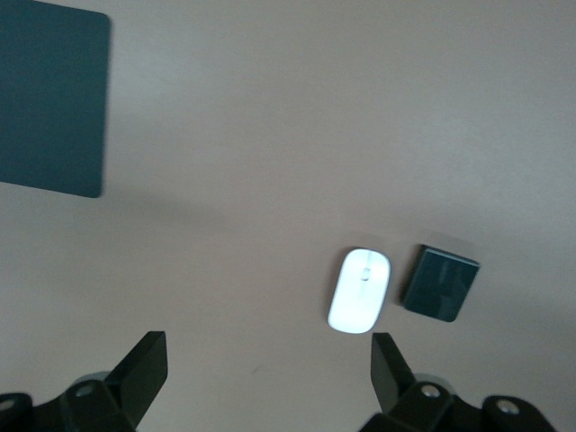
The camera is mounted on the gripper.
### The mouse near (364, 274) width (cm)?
Roughly 5.8 centimetres.

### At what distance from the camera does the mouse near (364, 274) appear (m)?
The camera is 0.412 metres from the mouse near (364, 274).

